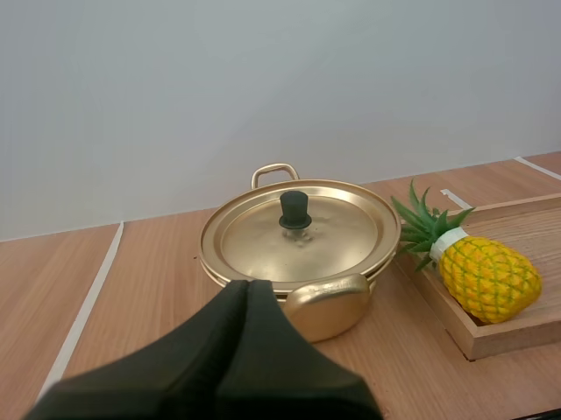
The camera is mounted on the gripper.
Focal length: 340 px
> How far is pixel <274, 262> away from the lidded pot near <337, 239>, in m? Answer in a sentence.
Measured point to point, pixel <274, 262> and the lidded pot near <337, 239> are 0.054 m apart.
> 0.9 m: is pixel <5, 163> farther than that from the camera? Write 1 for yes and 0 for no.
0
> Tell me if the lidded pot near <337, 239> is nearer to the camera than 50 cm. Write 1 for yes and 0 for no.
1
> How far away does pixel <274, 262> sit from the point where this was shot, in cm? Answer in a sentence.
From where the picture was taken, pixel <274, 262> is about 25.4 cm away.
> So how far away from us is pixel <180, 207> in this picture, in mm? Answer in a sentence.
The depth of pixel <180, 207> is 487 mm.
